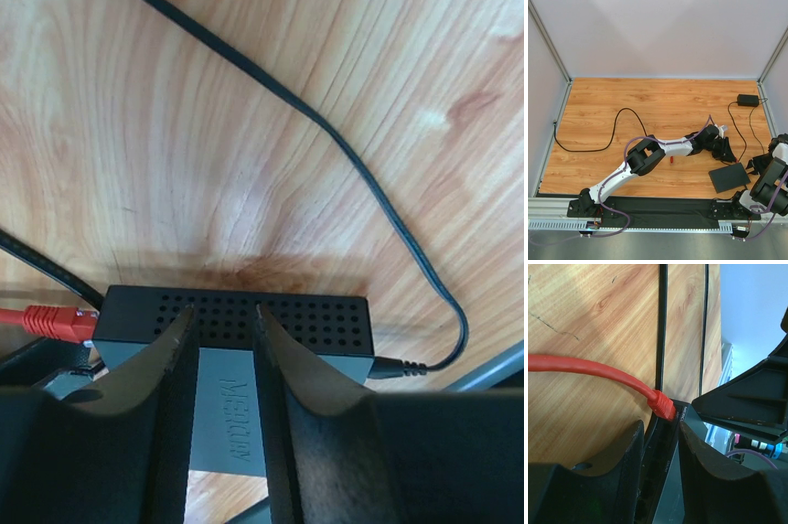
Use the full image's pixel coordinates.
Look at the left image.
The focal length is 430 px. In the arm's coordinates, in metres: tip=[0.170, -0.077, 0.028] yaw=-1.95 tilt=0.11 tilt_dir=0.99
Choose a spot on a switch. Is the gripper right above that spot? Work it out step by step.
Switch: at (323, 319)
Spot straight below the gripper: (230, 281)
Error right in the image: about 0.034 m
Error up in the image: about -0.005 m
Image right, in the arm's axes = (cos(yaw), sin(yaw)) = (cos(-1.95), sin(-1.95)) = (-0.370, -0.929)
Image up, in the arm's axes = (-sin(yaw), cos(yaw)) = (0.929, -0.370)
Move = error right * image right + error up * image up = 0.034 * (-0.370, -0.929) + (-0.005) * (0.929, -0.370) = (-0.017, -0.030) m
Target = tip + move = (0.170, -0.077) + (-0.017, -0.030) = (0.153, -0.107) m
Length of the move = sqrt((-0.017)^2 + (-0.030)^2) = 0.034 m
Lined up (within 0.02 m)? 0.034 >= 0.02, so no
